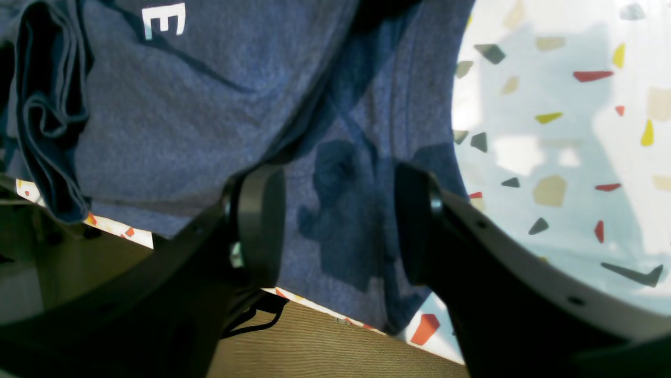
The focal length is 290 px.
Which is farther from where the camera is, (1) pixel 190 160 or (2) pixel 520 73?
(1) pixel 190 160

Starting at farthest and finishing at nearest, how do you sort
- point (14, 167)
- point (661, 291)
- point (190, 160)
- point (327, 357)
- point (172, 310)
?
1. point (327, 357)
2. point (14, 167)
3. point (190, 160)
4. point (661, 291)
5. point (172, 310)

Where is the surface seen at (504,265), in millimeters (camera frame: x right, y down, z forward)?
(36, 15, 61)

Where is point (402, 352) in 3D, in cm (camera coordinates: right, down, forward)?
(21.4, 49.9, 93.2)

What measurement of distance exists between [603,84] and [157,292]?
164 mm

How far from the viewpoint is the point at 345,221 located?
143mm

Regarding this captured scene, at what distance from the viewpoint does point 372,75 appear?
13.8 centimetres

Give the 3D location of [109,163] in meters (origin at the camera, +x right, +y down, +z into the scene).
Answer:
(-0.154, -0.024, 0.193)

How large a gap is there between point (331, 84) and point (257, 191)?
8.0cm

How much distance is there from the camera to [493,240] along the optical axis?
2.77 inches

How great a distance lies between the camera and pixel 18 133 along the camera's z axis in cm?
19.3

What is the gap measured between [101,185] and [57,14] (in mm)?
115

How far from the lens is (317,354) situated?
103.7 cm

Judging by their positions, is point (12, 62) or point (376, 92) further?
point (12, 62)

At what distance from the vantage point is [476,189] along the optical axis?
5.18 inches

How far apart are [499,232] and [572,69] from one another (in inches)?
3.52

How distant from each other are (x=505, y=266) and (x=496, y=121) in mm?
86

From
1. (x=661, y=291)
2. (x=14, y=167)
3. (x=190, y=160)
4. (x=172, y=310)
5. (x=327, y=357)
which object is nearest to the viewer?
(x=172, y=310)

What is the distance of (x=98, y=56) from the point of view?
0.561 feet

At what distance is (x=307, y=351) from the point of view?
1.05m

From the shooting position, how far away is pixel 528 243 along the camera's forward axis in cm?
12.7

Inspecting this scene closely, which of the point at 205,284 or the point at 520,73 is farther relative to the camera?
the point at 520,73

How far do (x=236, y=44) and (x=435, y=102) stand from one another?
4.19 inches
